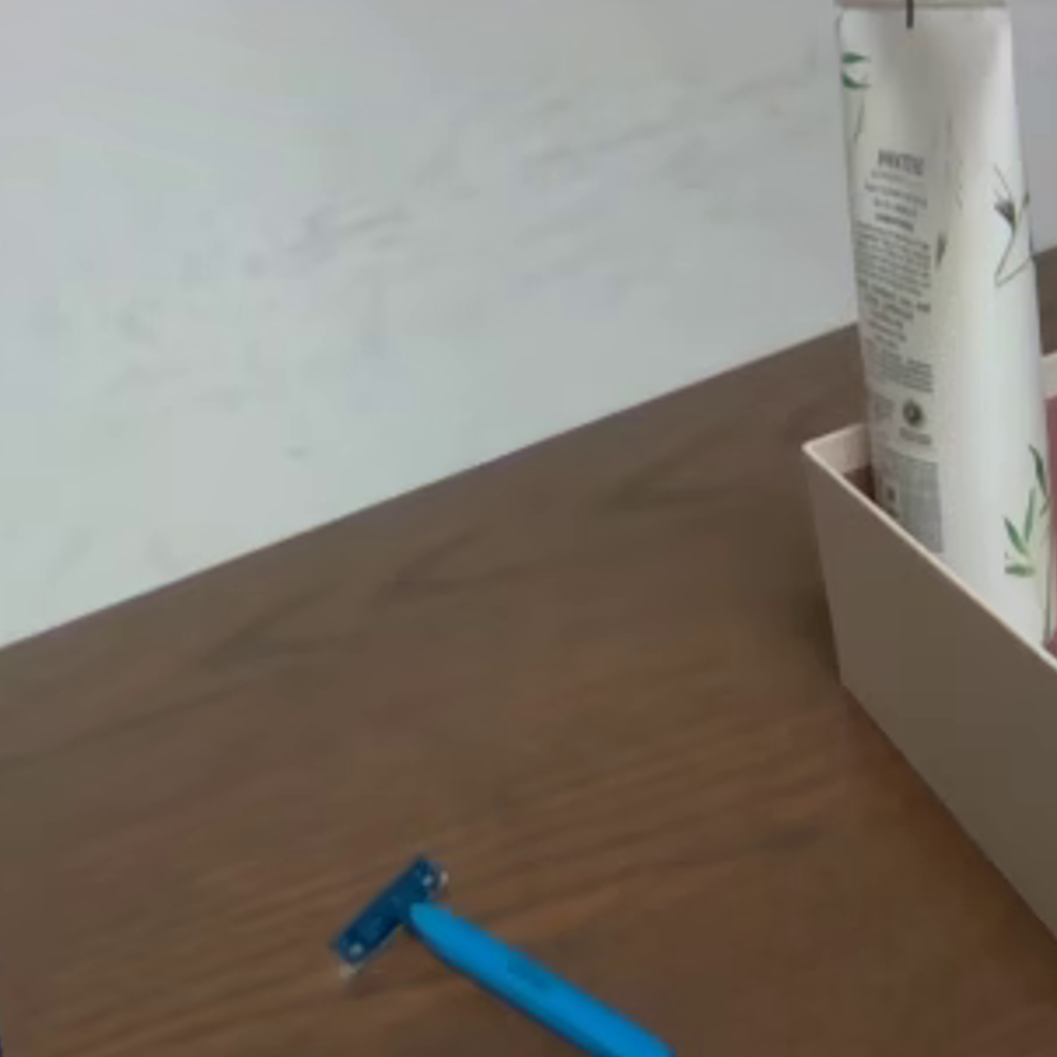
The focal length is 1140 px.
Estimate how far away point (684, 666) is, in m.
0.422
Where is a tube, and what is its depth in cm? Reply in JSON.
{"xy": [932, 124], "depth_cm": 27.4}
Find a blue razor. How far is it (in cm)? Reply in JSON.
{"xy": [596, 1030], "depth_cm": 28.4}
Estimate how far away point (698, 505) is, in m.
0.523
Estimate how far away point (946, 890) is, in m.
0.304
